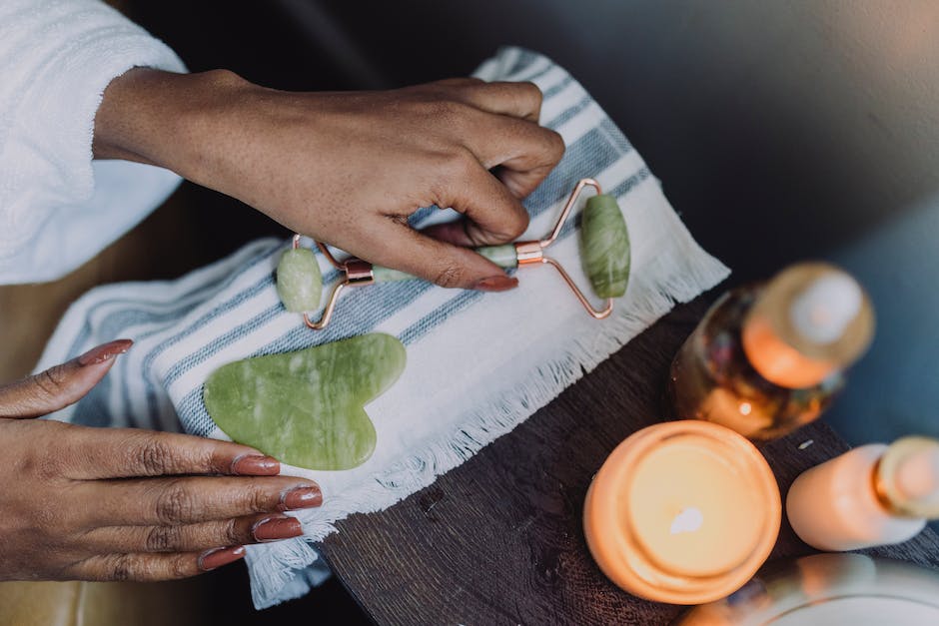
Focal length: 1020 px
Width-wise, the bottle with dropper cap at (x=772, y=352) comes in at 5.1cm.
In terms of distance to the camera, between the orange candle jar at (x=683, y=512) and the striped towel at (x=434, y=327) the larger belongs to the striped towel.
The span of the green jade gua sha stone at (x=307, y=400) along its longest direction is 8.0cm.
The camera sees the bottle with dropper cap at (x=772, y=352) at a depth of 33.8cm.
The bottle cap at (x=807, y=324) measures 4.2cm across.
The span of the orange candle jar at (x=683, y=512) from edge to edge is 7.1cm.
